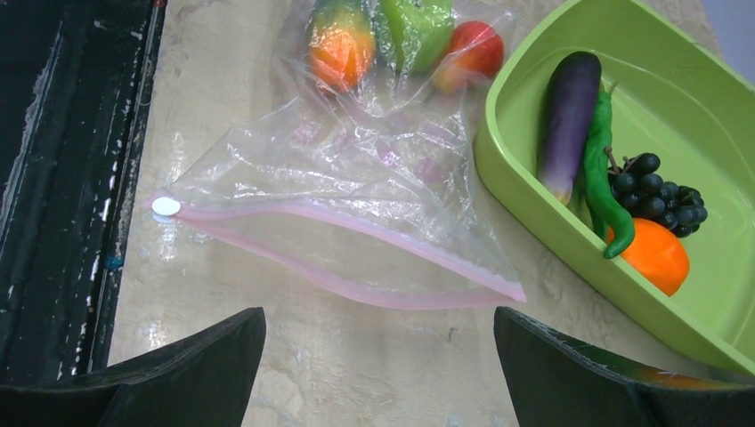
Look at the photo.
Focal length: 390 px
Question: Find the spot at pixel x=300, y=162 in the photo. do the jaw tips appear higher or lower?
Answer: lower

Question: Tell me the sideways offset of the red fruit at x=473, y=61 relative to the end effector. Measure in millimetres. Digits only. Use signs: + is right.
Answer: 91

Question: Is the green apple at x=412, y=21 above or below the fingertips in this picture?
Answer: above

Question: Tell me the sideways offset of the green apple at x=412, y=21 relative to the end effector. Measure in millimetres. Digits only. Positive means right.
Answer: 31

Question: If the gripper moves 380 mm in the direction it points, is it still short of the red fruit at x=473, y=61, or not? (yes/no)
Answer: no

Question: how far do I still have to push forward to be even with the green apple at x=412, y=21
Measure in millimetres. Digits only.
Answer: 285

